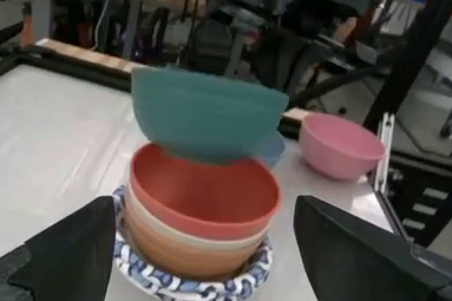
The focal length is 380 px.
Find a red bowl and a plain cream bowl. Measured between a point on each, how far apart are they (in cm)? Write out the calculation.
Red bowl: at (211, 200), depth ≈ 44.7 cm
Plain cream bowl: at (202, 243), depth ≈ 33.2 cm
Difference in the image plane ≈ 3.1 cm
Depth difference = 44.7 − 33.2 = 11.5 cm
Distance = √(difference in the image plane² + depth difference²) = √(3.1² + 11.5²) = 11.9 cm
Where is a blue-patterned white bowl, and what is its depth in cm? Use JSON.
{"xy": [191, 294], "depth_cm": 34.1}
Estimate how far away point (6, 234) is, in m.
0.424
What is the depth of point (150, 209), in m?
0.341
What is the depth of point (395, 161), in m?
0.786
